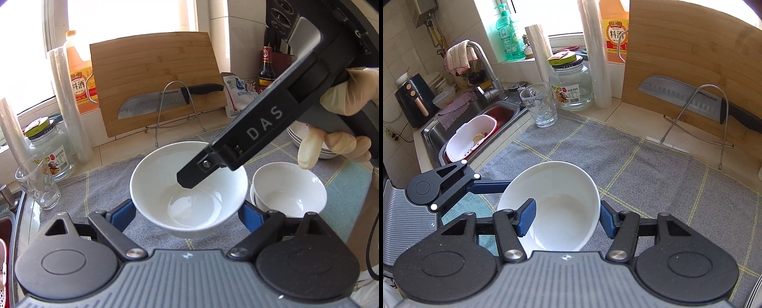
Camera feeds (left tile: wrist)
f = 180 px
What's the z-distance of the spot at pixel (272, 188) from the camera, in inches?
Somewhere near 10.2 inches.

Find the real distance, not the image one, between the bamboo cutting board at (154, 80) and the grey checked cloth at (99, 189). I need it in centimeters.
I'd say 28.6 centimeters.

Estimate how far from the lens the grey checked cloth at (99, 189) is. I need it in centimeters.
I'd estimate 31.1 centimeters.

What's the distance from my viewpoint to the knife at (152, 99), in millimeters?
It's roughly 405 millimeters from the lens.

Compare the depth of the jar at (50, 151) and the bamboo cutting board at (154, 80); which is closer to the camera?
The jar is nearer the lens.

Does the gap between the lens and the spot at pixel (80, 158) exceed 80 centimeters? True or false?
False

